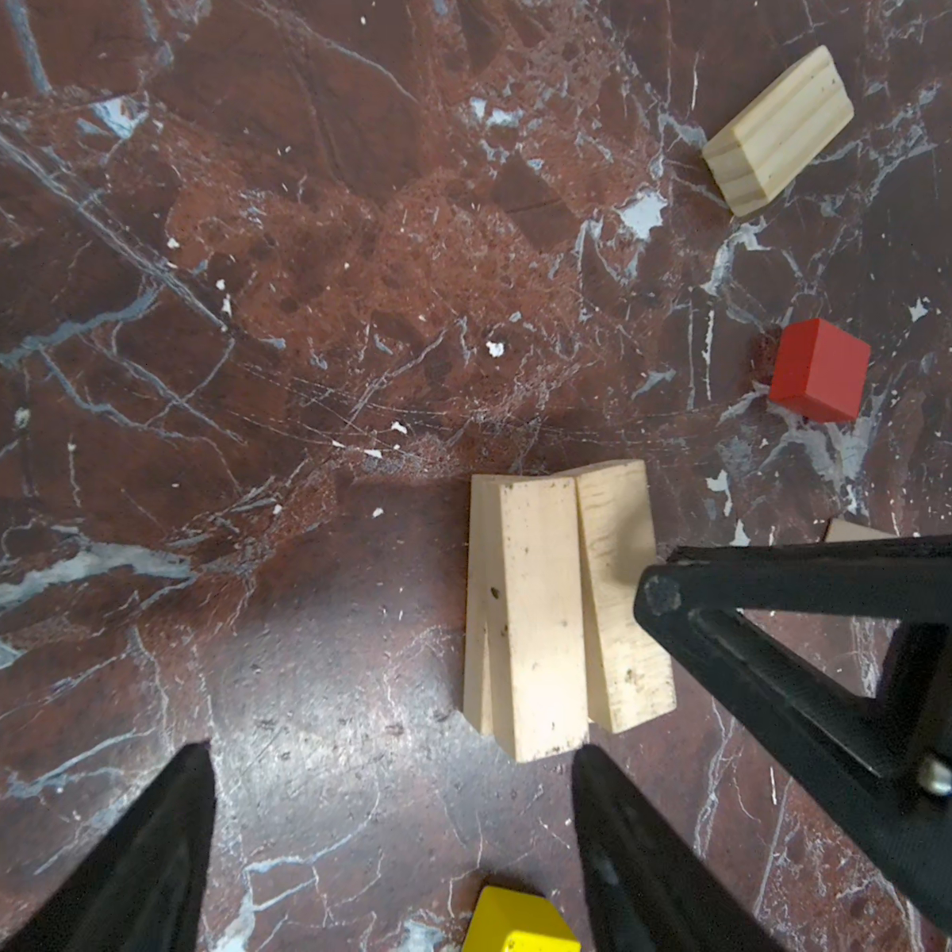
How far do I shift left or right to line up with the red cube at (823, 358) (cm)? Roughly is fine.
Right 17 cm.
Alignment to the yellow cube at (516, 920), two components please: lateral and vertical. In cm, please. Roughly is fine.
Right 4 cm; down 11 cm.
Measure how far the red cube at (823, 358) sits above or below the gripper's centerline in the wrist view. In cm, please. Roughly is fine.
Up 3 cm.
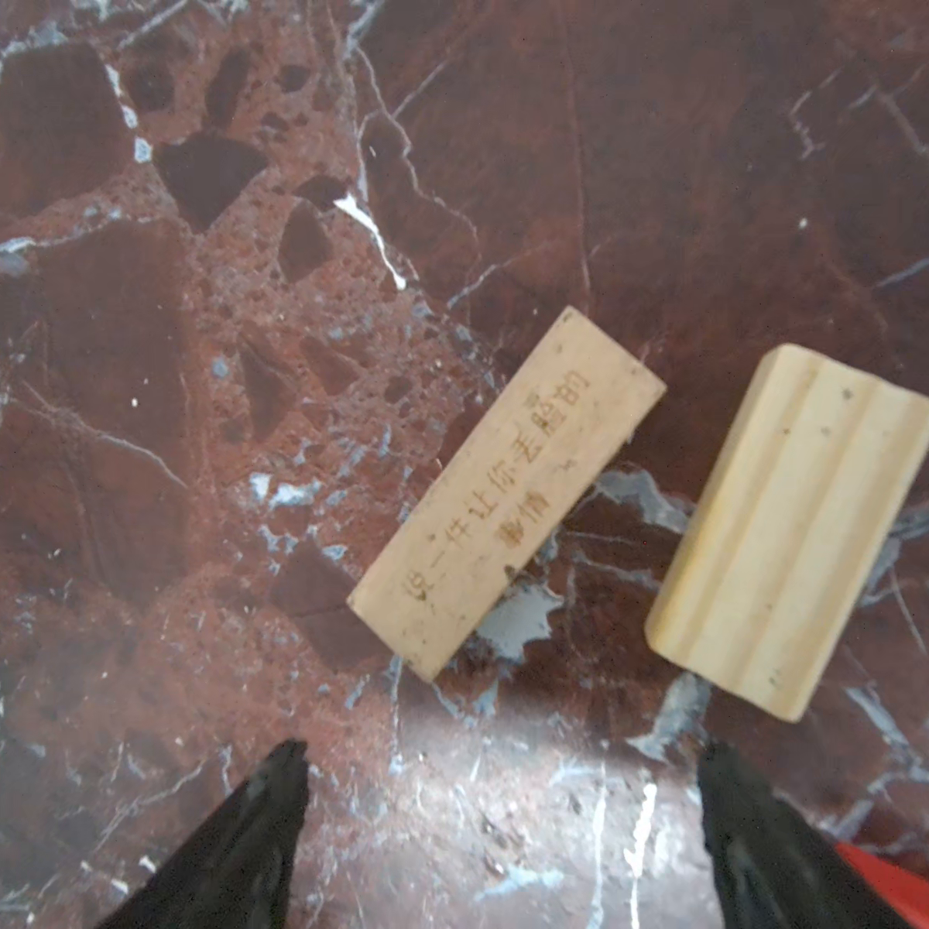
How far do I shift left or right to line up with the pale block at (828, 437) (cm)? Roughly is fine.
Right 6 cm.
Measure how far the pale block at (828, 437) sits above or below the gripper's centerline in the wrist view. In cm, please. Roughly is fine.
Up 5 cm.
